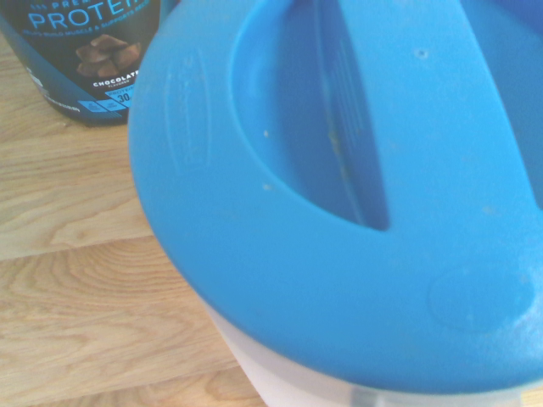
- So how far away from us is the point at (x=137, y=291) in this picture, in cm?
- 35 cm
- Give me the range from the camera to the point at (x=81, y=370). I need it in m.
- 0.33 m
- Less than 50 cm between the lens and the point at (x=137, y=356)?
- yes
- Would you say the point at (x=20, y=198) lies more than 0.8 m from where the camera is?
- no
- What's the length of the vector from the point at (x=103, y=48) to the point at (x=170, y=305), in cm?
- 17 cm
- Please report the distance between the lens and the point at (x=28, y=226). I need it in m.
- 0.37 m
